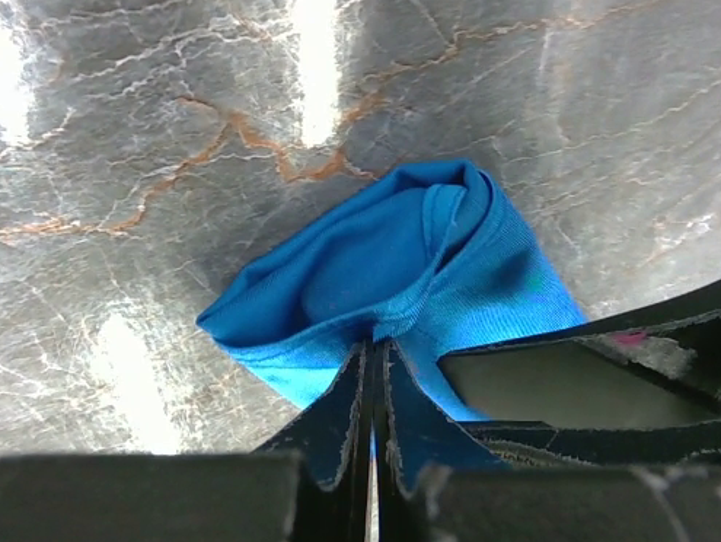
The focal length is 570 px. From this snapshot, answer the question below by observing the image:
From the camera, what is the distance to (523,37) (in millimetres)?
135

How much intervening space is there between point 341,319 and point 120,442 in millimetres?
92

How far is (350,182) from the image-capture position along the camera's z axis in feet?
0.48

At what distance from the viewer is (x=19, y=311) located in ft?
0.45

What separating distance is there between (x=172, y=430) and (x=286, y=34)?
126 mm

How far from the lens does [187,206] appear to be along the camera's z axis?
135 mm

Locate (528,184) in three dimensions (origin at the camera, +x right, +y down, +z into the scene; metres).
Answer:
(0.049, -0.025, 0.166)

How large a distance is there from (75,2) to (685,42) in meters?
0.15

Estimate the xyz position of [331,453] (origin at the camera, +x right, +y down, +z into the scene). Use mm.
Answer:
(-4, 25, 78)

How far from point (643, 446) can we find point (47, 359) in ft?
0.46

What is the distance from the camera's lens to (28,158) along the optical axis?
11.7cm

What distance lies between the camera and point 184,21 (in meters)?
0.11

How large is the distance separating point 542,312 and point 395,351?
0.207 ft

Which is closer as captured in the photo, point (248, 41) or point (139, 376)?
point (248, 41)

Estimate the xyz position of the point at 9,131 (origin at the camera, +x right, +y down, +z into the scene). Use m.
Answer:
(-0.068, -0.027, 0.113)

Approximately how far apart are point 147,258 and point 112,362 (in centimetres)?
3.6

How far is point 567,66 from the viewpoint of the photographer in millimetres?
145

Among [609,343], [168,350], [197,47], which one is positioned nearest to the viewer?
[197,47]

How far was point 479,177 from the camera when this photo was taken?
14.7 cm

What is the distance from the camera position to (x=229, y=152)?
0.13m

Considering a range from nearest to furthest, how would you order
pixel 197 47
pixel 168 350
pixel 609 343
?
pixel 197 47, pixel 609 343, pixel 168 350

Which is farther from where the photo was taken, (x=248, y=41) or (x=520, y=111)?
(x=520, y=111)

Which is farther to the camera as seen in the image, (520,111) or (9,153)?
(520,111)
